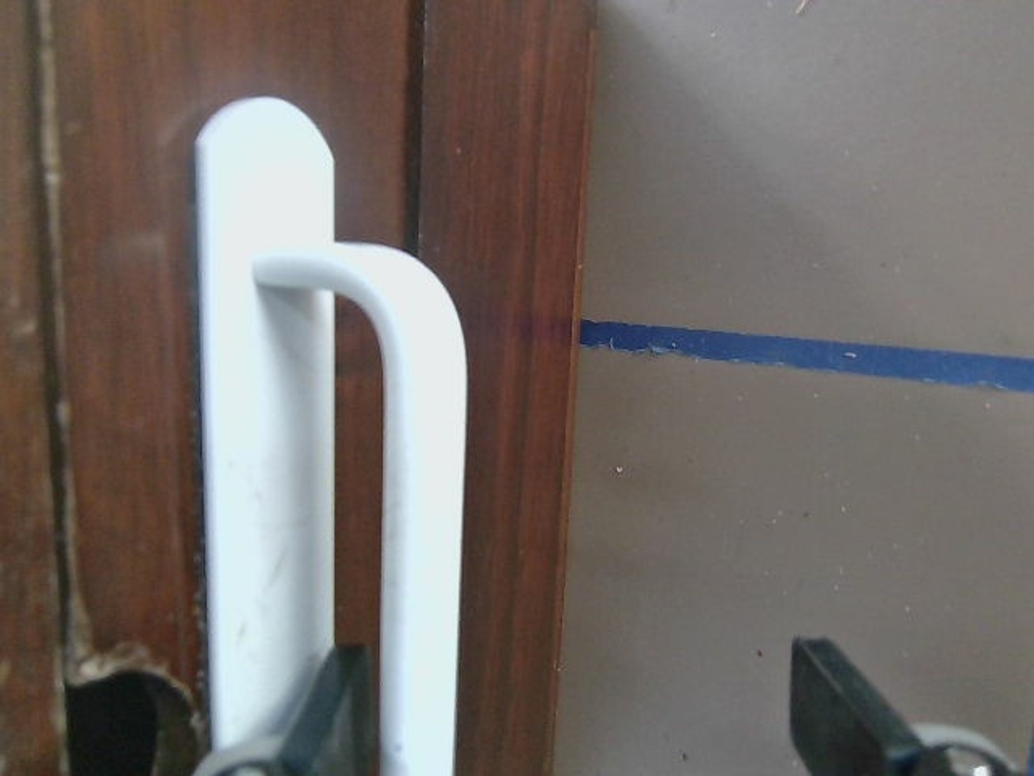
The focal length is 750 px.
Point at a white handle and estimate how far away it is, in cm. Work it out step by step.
Pixel: (275, 262)
Opposite edges: (204, 440), (465, 435)
Size in the image = √((465 - 204)² + (440 - 435)²) = 261 px
Actual size ≈ 4.0 cm
Depth = focal length × actual size / size in the image = 750 × 4.0 / 261 = 11.5 cm
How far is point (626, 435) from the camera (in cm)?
26.8
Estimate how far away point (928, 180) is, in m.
0.22
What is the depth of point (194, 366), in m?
0.11
